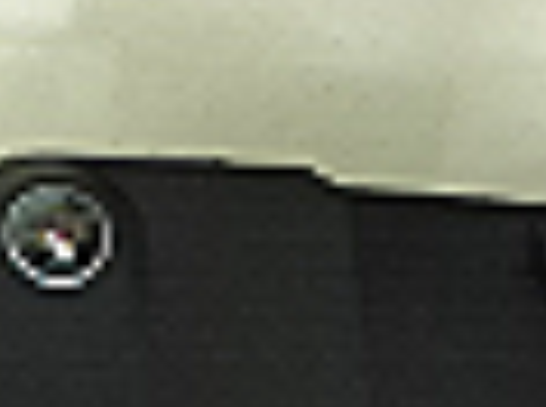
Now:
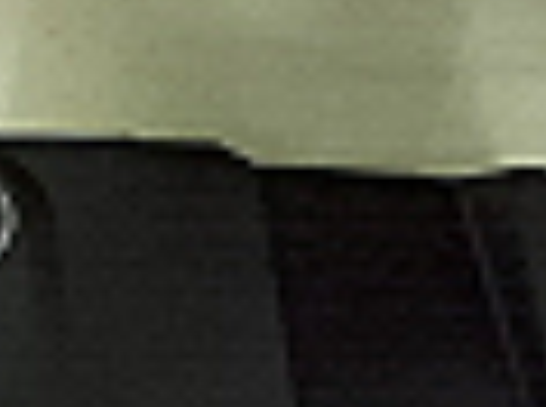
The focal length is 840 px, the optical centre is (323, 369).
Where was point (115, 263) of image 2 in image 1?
[206, 286]
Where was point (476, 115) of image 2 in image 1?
out of view
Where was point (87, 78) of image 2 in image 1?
[175, 104]
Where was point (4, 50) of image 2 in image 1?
[97, 77]
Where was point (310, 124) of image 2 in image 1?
[390, 149]
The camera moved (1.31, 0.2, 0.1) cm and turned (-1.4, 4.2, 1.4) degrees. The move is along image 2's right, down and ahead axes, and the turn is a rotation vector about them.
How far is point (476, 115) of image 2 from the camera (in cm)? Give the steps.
Match in image 1: out of view, so can't triangulate
Depth by eye ≈ 95.9 cm
